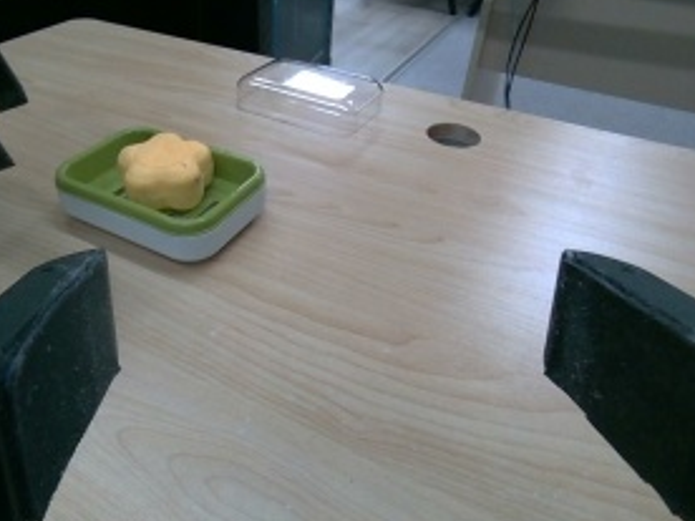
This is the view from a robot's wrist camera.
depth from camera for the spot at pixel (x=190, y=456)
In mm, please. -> It's about 247 millimeters away.
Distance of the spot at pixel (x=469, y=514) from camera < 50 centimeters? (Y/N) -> Y
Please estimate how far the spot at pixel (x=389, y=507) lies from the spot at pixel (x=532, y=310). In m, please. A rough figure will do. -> Roughly 0.16 meters.
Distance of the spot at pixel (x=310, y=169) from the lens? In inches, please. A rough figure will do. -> It's 18 inches away.
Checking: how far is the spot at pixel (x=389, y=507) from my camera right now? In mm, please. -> It's roughly 238 millimeters from the lens.
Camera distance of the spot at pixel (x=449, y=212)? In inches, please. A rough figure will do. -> About 16 inches.
